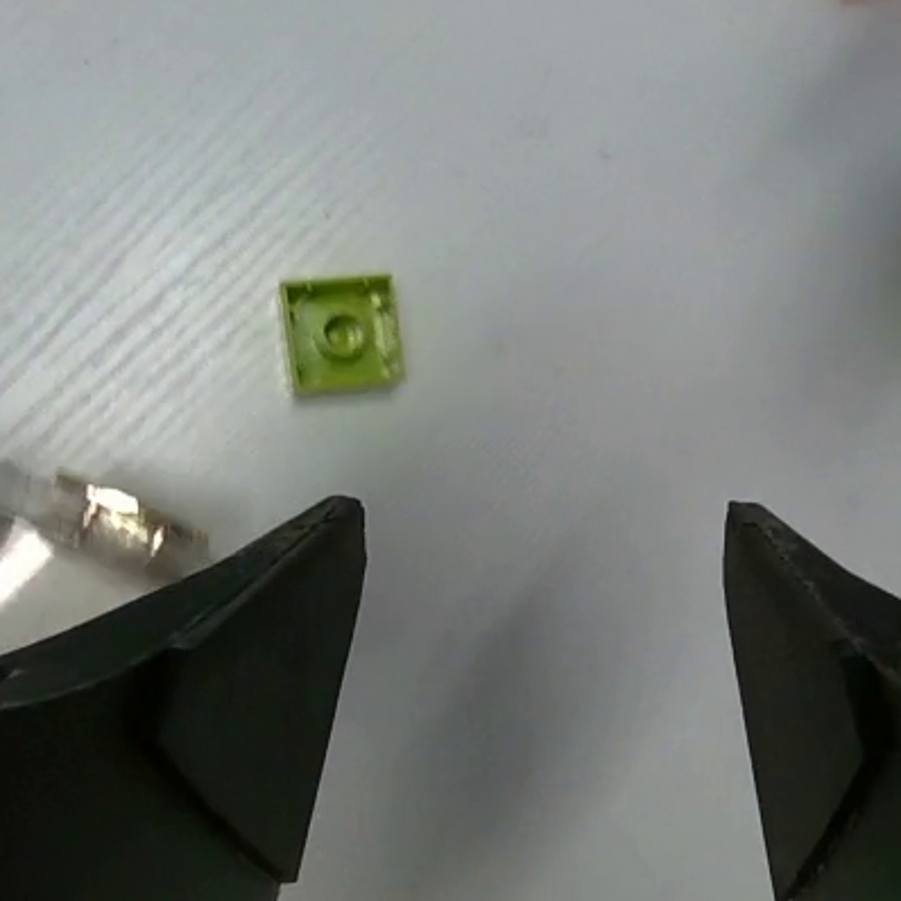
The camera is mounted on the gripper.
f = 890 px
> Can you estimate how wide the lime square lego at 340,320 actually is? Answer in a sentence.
The physical width of the lime square lego at 340,320 comes out to 3.2 cm.
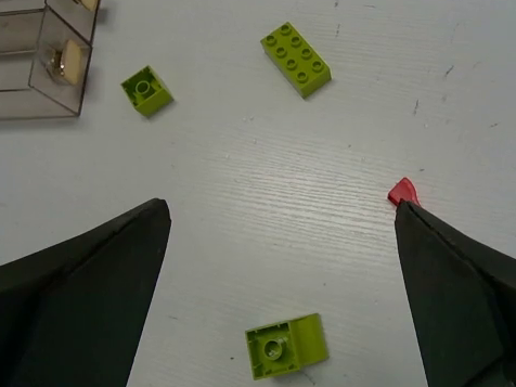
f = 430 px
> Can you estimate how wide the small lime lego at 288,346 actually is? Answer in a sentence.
The physical width of the small lime lego at 288,346 comes out to 3.2 cm.
